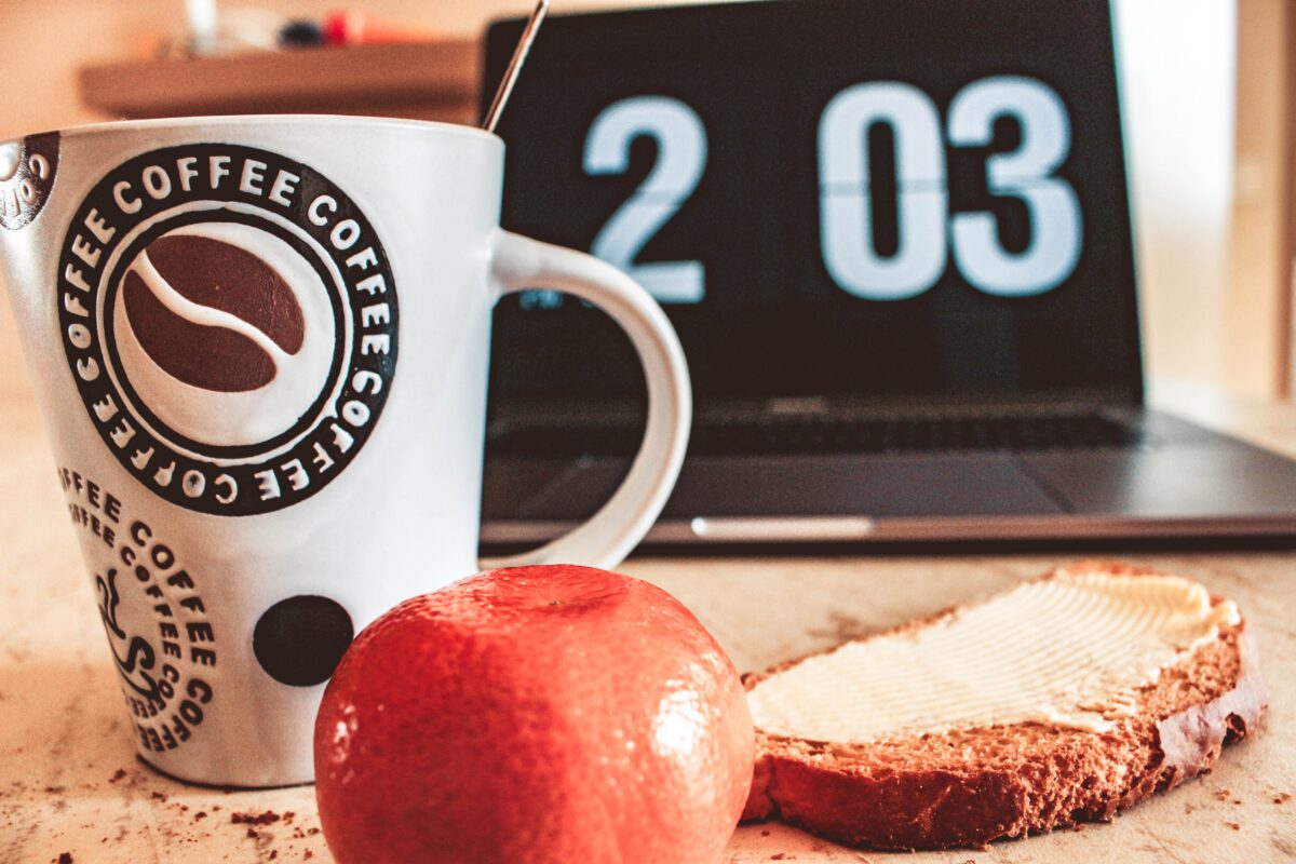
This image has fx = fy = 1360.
the slice of bread located at <1015, 744> depth estimate	0.272 m
